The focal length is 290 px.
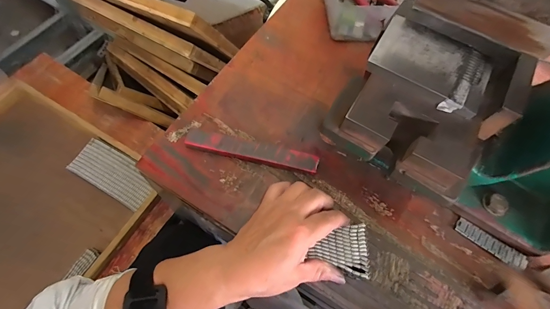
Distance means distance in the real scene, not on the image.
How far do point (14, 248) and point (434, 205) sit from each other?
2.296 feet

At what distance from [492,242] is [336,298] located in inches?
7.05

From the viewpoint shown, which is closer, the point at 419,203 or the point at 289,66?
the point at 419,203

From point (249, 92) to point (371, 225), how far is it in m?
0.218

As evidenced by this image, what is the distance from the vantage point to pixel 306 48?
41.9 centimetres

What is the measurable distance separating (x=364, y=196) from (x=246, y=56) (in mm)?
240

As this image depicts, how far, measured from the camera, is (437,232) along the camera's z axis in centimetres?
31.8

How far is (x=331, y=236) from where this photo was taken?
11.31 inches

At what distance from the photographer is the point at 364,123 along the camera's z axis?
249 millimetres

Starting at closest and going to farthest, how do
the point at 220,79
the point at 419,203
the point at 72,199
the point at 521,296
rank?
1. the point at 521,296
2. the point at 419,203
3. the point at 220,79
4. the point at 72,199

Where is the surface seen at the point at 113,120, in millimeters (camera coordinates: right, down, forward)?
(-339, -72, 604)

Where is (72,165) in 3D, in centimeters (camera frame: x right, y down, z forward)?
(-37.0, 2.1, 52.1)

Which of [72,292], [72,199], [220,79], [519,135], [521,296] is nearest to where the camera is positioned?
[521,296]

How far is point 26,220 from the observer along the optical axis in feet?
1.792

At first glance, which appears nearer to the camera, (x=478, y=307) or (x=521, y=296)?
(x=521, y=296)

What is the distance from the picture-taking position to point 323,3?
458 millimetres

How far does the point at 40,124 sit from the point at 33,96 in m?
0.058

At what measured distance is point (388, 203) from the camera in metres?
0.328

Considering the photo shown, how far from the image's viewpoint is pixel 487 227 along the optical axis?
31.4 centimetres

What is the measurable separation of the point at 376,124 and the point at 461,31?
0.428 ft

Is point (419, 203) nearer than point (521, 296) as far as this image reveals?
No

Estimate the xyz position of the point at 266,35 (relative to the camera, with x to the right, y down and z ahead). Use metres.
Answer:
(-0.013, -0.170, 0.421)
